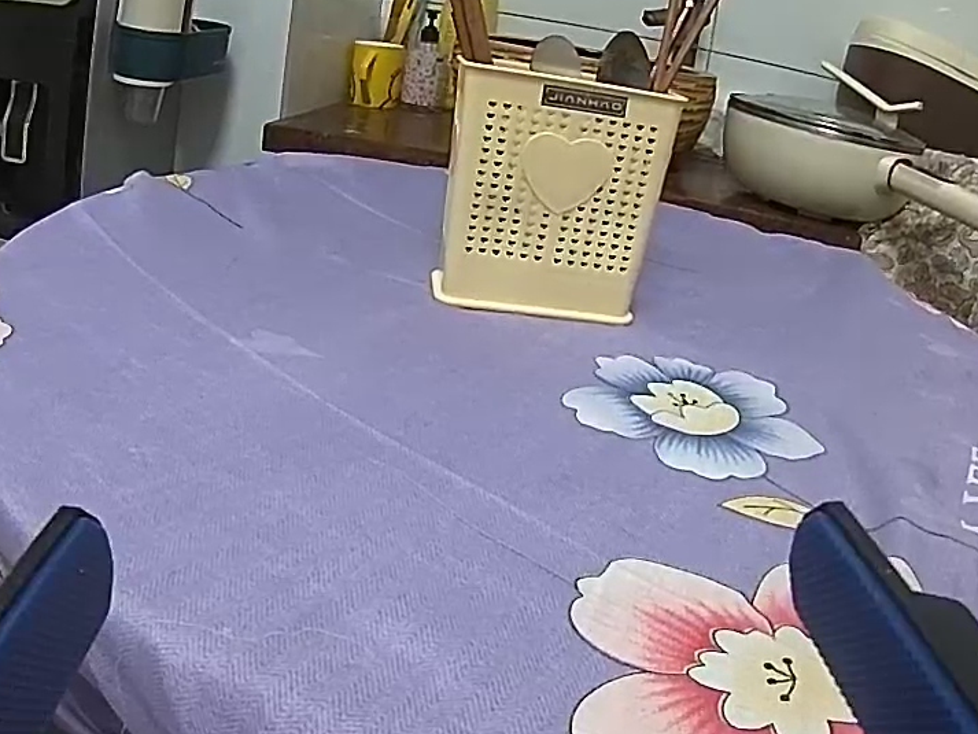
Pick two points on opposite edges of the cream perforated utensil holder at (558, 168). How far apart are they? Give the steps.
Actual size ≈ 13.3 cm
Edge pixels: (449, 179), (655, 213)
Apparent size = √((655 − 449)² + (213 − 179)²) = 209 px
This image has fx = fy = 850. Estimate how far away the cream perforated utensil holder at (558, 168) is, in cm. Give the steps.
Distance = focal length × actual size ÷ apparent size = 850 × 13.3 ÷ 209 = 54.1 cm
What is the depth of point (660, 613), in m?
0.273
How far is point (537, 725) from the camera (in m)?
0.218
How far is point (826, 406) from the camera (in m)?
0.450
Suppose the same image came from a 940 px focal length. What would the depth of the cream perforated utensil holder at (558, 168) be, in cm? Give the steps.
Distance = focal length × actual size ÷ apparent size = 940 × 13.3 ÷ 209 = 59.8 cm
